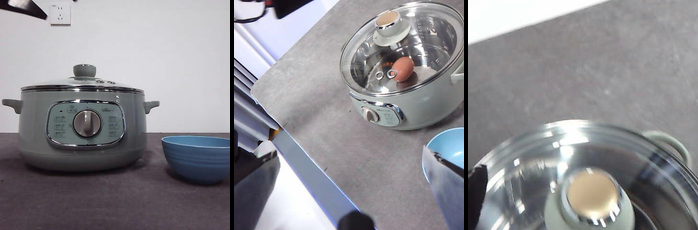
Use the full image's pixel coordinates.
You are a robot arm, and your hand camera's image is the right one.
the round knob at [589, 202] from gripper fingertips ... 11 centimeters.
